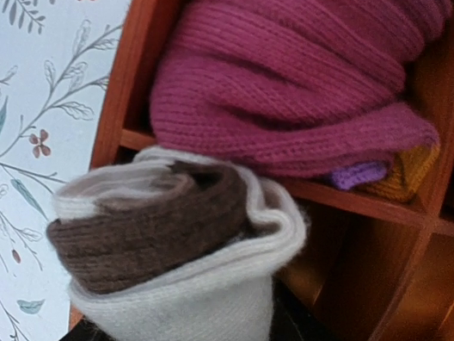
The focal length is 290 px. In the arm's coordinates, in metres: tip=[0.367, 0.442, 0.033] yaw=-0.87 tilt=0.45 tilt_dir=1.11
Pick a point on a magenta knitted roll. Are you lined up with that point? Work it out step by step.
Magenta knitted roll: pixel (279, 81)
Going straight down, the gripper lands at: (204, 263)
Gap right in the picture ≈ 0.026 m
Gap up in the picture ≈ 0.065 m
Picture right, in the arm's axes = (cos(yaw), sin(yaw)) = (cos(-0.87), sin(-0.87)) = (0.645, -0.764)
Picture up, in the arm's axes = (-sin(yaw), cos(yaw)) = (0.764, 0.645)
Move = gap right × picture right + gap up × picture up = 0.026 × (0.645, -0.764) + 0.065 × (0.764, 0.645) = (0.066, 0.022) m
Goal = tip + move = (0.367, 0.442) + (0.066, 0.022) = (0.433, 0.464) m
Distance to move = √(0.066² + 0.022²) = 0.070 m
Lined up (within 0.02 m)? 0.070 ≥ 0.02, so no
